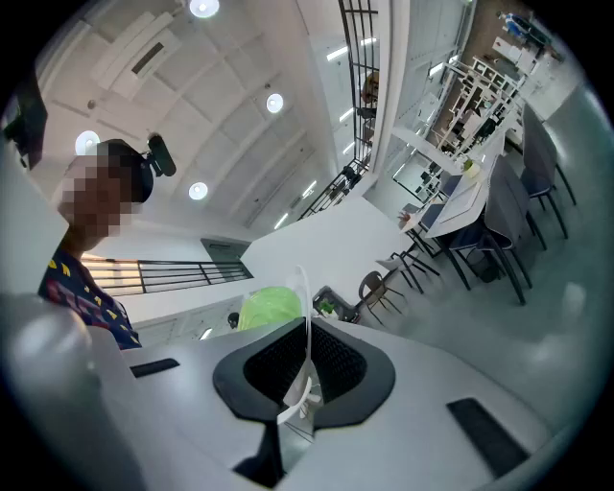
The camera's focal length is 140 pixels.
From the viewpoint of this photo, the point at (383,302) is 255cm away.
Of the point at (242,249) and the point at (362,203), the shallower in depth is the point at (362,203).
Between the point at (420,190) and the point at (225,138), the more distant from the lens is the point at (420,190).
Seen from the camera, the point at (229,263) lies at a depth of 456cm.
Taking depth into account, the point at (225,138) and the point at (229,263) are 426cm apart.
Along the camera's viewing axis, the point at (341,260) is 367cm out.
The Euclidean distance from the point at (242,249) to the point at (420,190) measures 922cm.
